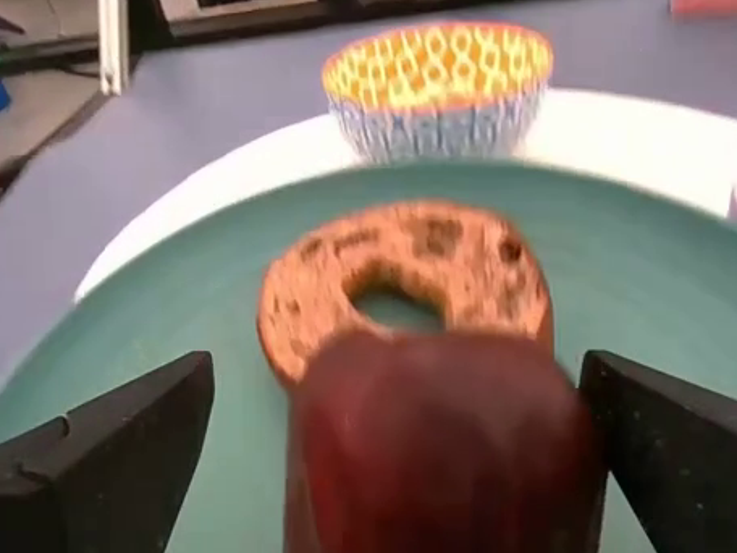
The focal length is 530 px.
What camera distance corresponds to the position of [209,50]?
528 millimetres

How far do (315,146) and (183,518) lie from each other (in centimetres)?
23.5

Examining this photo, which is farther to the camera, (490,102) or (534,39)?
(534,39)

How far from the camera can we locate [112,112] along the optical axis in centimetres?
43.2

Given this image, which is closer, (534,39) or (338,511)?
(338,511)

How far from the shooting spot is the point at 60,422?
0.070m

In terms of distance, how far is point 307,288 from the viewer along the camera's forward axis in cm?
16.5

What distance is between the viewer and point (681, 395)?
8.3 cm

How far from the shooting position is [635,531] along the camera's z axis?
0.128 metres

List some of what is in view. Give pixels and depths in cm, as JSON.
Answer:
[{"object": "green plate", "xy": [227, 448], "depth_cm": 16.4}, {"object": "fruit", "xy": [440, 448], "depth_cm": 8.4}]

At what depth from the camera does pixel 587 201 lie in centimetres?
19.7

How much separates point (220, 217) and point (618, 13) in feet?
1.342

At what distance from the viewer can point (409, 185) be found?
9.20 inches

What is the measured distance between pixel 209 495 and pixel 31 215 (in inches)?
9.82

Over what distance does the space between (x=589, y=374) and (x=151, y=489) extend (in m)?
0.083

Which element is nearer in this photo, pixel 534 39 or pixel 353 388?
pixel 353 388

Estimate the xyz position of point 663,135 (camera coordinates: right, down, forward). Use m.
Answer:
(0.161, -0.077, 0.292)

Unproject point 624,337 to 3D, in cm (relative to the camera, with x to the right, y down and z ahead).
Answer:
(8.4, 2.0, 17.4)
